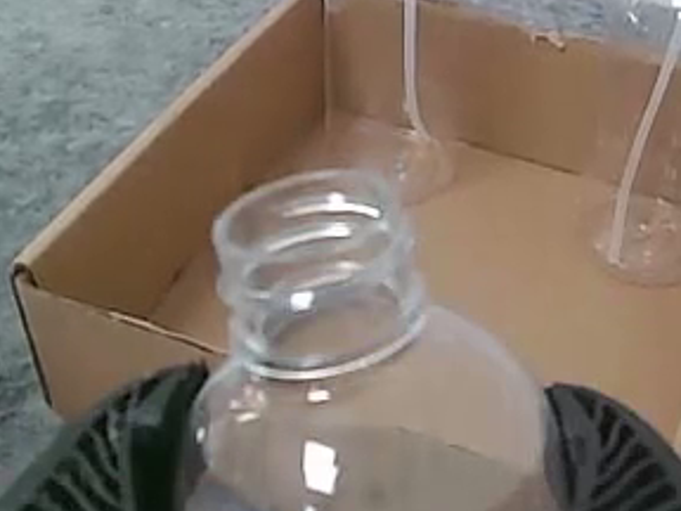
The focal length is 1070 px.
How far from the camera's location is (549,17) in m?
0.411

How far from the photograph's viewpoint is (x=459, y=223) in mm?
323

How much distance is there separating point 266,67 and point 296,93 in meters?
0.022

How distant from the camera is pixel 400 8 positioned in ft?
0.996

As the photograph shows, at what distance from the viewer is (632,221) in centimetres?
30.3

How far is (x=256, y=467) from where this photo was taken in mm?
113

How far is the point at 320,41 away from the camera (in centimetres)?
33.8

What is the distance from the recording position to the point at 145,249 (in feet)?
0.928

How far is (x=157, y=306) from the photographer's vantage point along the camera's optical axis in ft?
0.970

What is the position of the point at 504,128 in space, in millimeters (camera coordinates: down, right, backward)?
(-40, 52, -335)

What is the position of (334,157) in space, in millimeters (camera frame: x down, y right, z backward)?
(-31, -2, -341)

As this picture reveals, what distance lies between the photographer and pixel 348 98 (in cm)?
34.3

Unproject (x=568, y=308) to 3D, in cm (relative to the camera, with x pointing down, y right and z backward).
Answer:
(1.5, 6.4, -29.8)

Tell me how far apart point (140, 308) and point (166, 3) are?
0.175m
